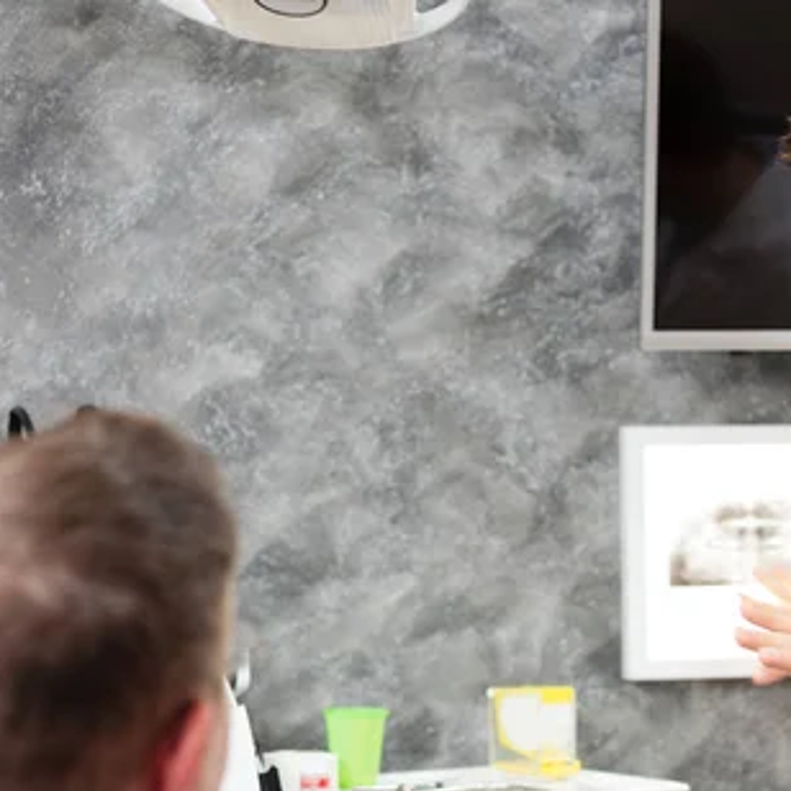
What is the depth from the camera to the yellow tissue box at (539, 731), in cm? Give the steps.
Edge pixels: (490, 731), (577, 731)
Physical size parallel to the image plane ≈ 12.9 cm
Size in the image = 577 - 490 = 87 px
Focal length ≈ 1750 px
Distance = focal length · physical size / size in the image = 1750 · 12.9 / 87 = 259.5 cm
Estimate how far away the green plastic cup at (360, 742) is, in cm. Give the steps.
Edge pixels: (355, 706), (355, 788)
Physical size parallel to the image plane ≈ 12.0 cm
Size in the image = 788 - 706 = 82 px
Distance = focal length · physical size / size in the image = 1750 · 12.0 / 82 = 256.1 cm
